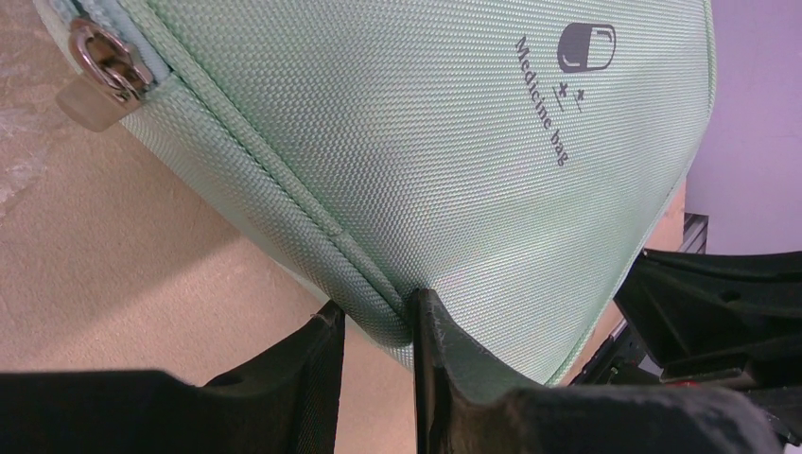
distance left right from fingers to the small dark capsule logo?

Best guess: 83 mm right.

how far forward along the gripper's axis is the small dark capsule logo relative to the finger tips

Roughly 90 mm ahead of the tips.

